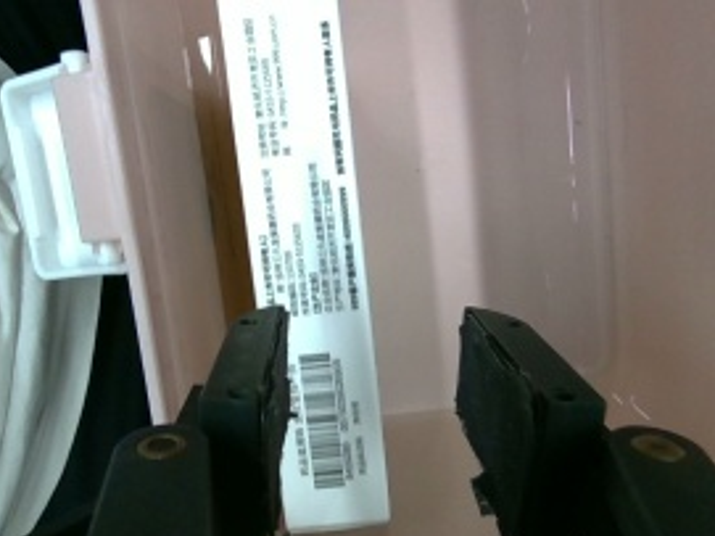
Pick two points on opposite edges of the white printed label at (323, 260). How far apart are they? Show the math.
Actual span ≈ 2.8 cm
Endpoints: (253, 268), (363, 256)
Span in pixels = sqrt((363 - 253)^2 + (268 - 256)^2) = 111 px
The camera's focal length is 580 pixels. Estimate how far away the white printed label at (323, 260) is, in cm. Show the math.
Distance from the camera = focal length * actual span / span in pixels = 580 * 2.8 / 111 = 14.6 cm
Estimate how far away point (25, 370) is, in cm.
28.8
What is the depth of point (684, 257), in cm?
18.5
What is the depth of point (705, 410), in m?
0.177
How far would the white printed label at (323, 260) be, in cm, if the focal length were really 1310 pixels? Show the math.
Distance from the camera = focal length * actual span / span in pixels = 1310 * 2.8 / 111 = 33.0 cm
